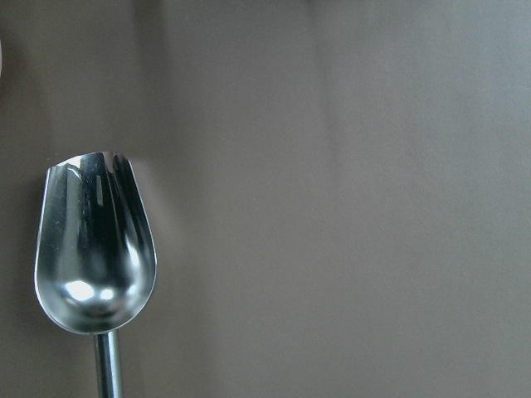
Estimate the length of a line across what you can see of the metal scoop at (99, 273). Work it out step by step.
True size ≈ 9.4 cm
Opposite edges: (35, 268), (155, 279)
Apparent size = sqrt((155 - 35)^2 + (279 - 268)^2) = 121 px
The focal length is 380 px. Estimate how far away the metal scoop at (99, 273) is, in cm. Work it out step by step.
Depth = focal length * true size / apparent size = 380 * 9.4 / 121 = 29.5 cm
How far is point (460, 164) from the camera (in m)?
0.335
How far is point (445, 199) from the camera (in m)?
0.337
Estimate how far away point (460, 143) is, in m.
0.334
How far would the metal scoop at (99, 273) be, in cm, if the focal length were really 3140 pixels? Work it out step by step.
Depth = focal length * true size / apparent size = 3140 * 9.4 / 121 = 243.9 cm
